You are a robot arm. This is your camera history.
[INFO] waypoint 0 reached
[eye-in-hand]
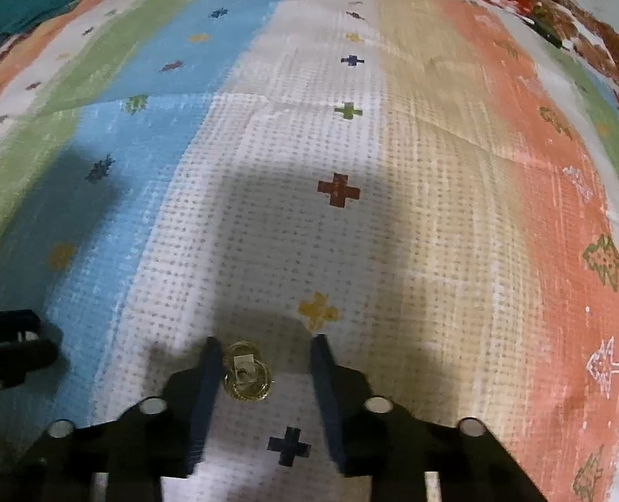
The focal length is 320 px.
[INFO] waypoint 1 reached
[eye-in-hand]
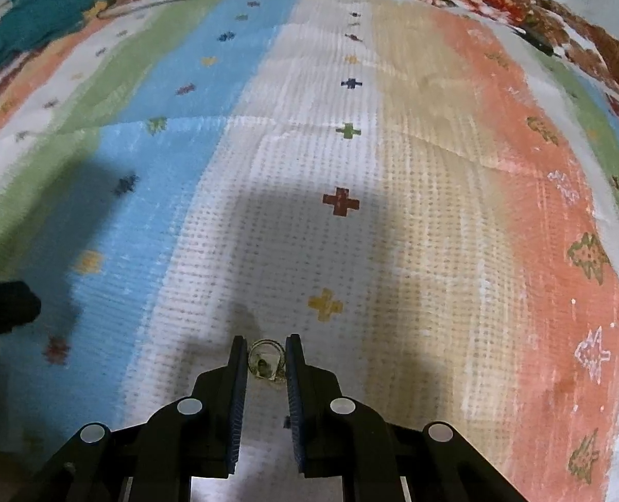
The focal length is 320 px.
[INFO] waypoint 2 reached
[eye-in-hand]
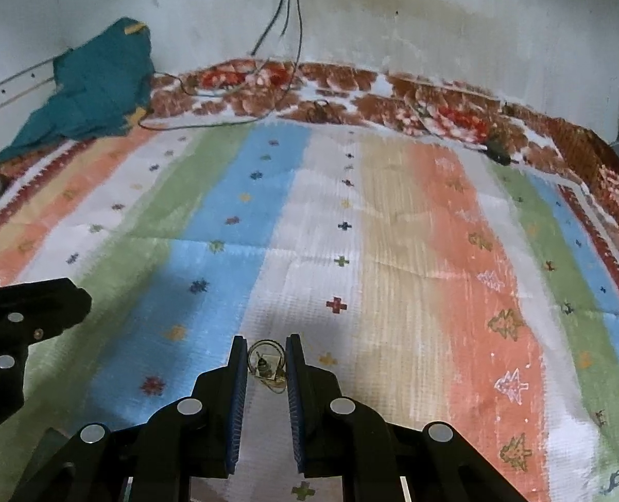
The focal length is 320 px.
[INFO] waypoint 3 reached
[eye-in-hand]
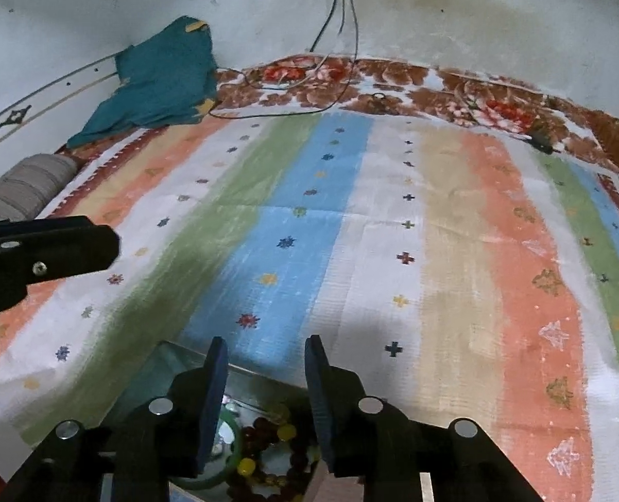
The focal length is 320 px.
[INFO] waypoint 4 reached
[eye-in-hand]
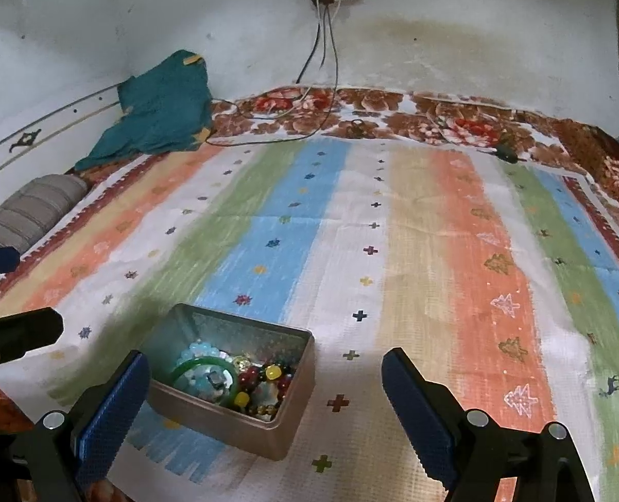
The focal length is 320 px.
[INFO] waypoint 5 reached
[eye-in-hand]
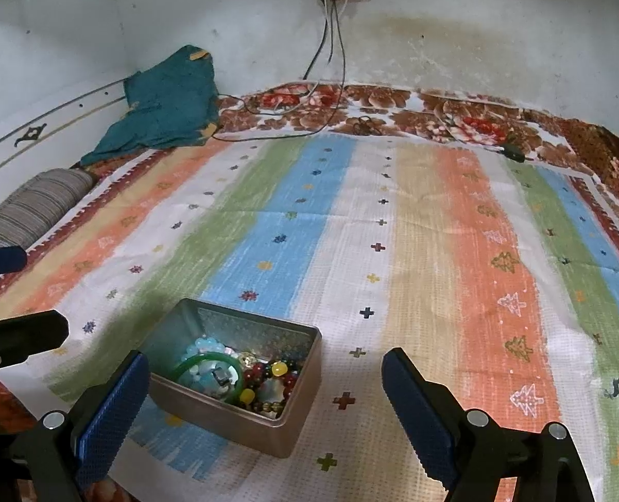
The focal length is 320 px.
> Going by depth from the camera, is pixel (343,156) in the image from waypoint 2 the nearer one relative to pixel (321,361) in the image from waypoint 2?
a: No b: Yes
a: No
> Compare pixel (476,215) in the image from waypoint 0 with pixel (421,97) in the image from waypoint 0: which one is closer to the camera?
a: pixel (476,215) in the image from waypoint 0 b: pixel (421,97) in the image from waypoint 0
a: pixel (476,215) in the image from waypoint 0
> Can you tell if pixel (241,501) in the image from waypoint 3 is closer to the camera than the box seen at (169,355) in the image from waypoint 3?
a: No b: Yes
b: Yes
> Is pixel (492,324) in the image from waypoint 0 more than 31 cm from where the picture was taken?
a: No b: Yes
a: No
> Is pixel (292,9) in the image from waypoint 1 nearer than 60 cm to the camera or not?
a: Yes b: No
a: Yes
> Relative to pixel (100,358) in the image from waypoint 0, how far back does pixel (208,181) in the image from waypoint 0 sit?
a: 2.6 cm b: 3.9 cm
b: 3.9 cm
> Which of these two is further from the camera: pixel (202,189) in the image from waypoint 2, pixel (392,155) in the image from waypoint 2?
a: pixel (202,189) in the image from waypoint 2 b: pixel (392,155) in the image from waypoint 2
b: pixel (392,155) in the image from waypoint 2
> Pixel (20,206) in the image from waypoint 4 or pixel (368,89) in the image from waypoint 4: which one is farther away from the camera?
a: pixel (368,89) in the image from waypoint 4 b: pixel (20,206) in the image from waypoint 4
a: pixel (368,89) in the image from waypoint 4
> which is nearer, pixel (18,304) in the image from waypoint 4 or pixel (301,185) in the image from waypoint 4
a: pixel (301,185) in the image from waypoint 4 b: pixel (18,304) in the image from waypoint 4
b: pixel (18,304) in the image from waypoint 4
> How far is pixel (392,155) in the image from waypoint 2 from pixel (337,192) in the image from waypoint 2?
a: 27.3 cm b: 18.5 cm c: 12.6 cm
b: 18.5 cm
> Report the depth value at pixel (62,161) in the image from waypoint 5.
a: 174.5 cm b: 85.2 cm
b: 85.2 cm
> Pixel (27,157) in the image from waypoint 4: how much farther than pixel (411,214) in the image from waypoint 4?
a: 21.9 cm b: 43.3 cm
a: 21.9 cm
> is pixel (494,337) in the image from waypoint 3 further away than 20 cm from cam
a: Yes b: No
a: Yes
